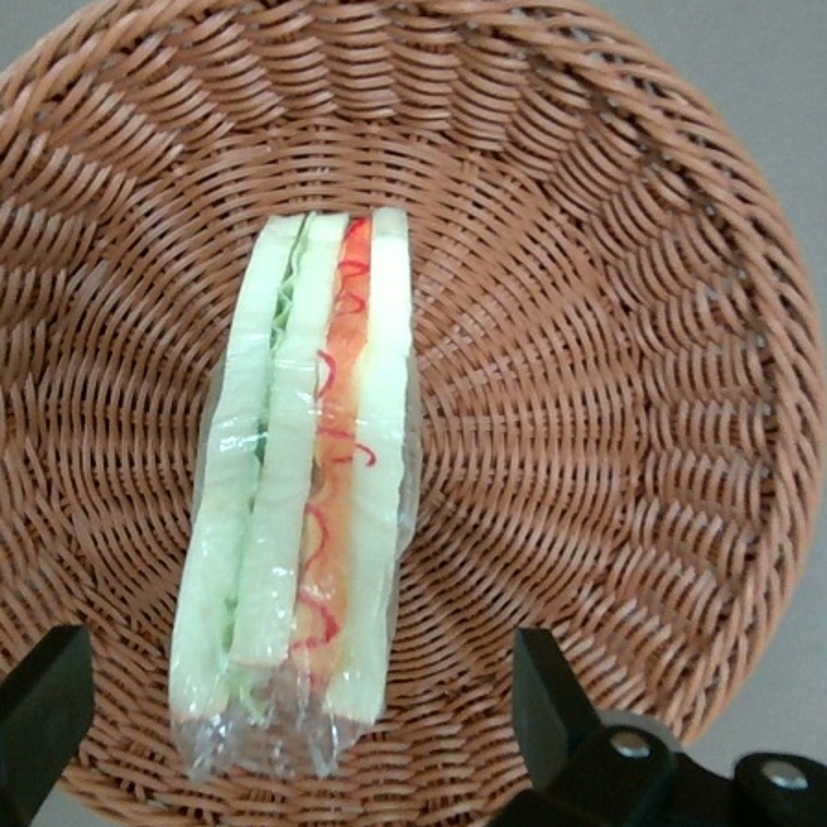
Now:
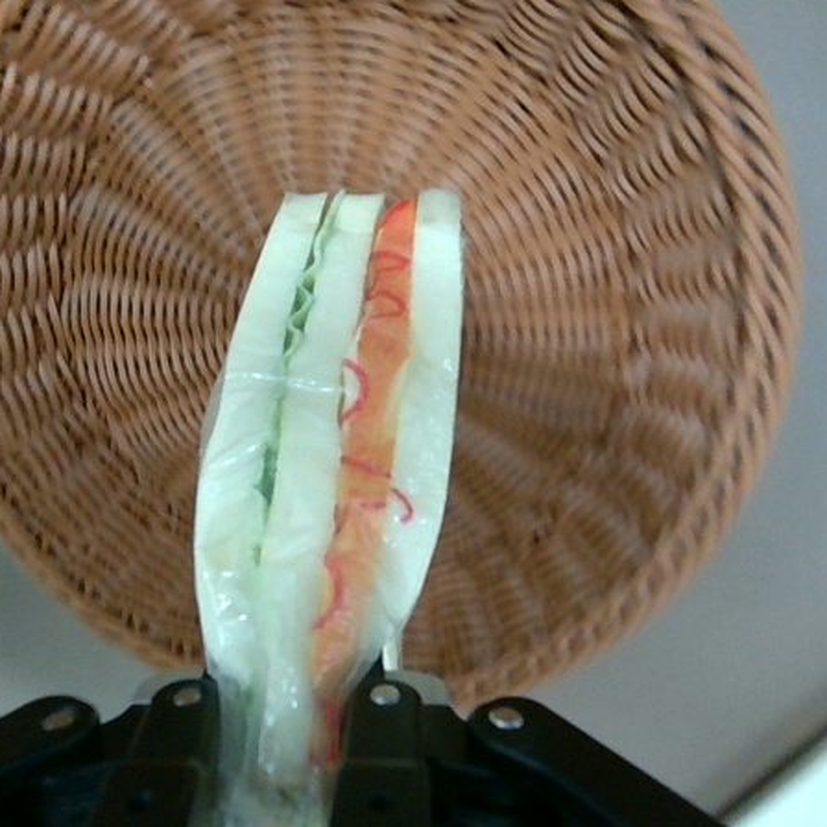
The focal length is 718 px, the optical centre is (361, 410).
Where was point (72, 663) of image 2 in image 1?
out of view
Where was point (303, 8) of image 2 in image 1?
[353, 123]
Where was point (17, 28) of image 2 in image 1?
[58, 100]
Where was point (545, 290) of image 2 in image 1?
[559, 429]
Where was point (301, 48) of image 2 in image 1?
[346, 162]
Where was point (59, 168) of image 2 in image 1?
[66, 244]
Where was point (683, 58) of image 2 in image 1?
[739, 232]
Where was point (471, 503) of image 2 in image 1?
[460, 633]
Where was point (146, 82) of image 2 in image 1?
[176, 169]
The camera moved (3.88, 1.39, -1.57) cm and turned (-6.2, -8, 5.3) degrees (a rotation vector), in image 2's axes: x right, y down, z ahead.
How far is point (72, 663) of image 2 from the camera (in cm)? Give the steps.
Match in image 1: out of view, so can't triangulate
Estimated depth ≈ 35.3 cm
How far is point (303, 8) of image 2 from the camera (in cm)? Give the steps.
Match in image 1: (353, 123)
Lens distortion: small
Without the rotation = (353, 123) rotated by (6.2, 8, -5.3) degrees = (424, 24)
Disparity in x = 424 - 303 = 121 px
Pixels from centre = 424 - 361 = 63 px
Depth = (focal length · move right - pixels from centre · move ahead) / disparity = (718 · 3.88 - 63 · (-1.57)) / 121 = (2785.84 - (-98.91)) / 121 = 2884.75 / 121 = 23.8 cm
